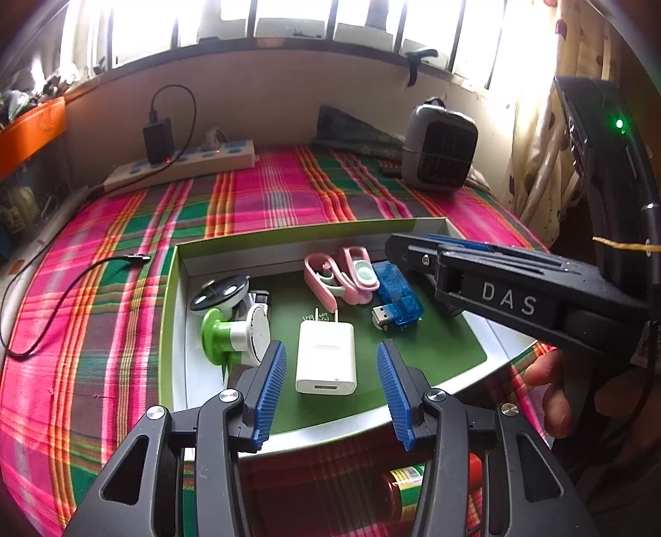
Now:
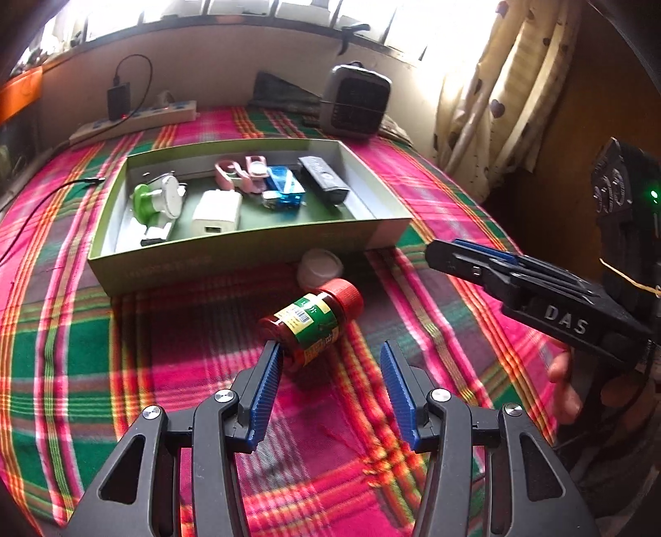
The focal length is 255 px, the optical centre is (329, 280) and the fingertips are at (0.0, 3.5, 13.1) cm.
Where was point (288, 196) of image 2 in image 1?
[406, 316]
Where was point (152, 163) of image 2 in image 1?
[215, 253]
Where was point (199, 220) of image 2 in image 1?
[306, 380]
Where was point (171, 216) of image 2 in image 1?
[258, 361]
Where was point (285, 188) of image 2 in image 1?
[402, 306]
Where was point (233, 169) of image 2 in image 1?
[329, 270]
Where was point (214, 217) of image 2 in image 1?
[327, 378]
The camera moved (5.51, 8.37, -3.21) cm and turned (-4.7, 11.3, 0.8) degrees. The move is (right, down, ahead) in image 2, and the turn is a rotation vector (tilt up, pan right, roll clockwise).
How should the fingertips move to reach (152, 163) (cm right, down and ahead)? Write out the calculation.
Match in image 1: (215, 253)
Lens distortion: too large to triangulate
Depth by eye ~ 18.9 cm
Right of the camera ~ -17.7 cm
Down from the camera ~ -11.7 cm
From the fingertips = (right, down, depth) - fingertips = (-17.7, -11.7, 18.9) - (0.0, 3.5, 13.1) = (-17.7, -15.2, 5.8) cm
Between the fingers? no
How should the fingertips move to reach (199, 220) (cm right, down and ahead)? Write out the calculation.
Match in image 1: (306, 380)
Lens distortion: too large to triangulate
Depth by eye ~ 15.8 cm
Right of the camera ~ -9.1 cm
Down from the camera ~ -4.2 cm
From the fingertips = (right, down, depth) - fingertips = (-9.1, -4.2, 15.8) - (0.0, 3.5, 13.1) = (-9.1, -7.7, 2.7) cm
Between the fingers? no
